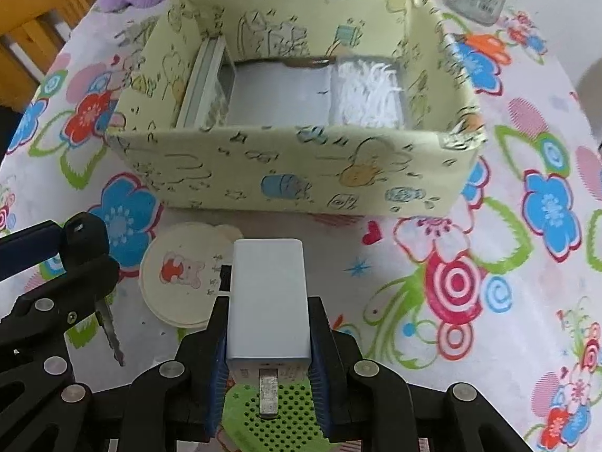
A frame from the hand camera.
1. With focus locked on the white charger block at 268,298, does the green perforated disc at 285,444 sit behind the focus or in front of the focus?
Behind the focus.
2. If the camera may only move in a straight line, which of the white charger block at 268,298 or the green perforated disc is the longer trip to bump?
The green perforated disc.
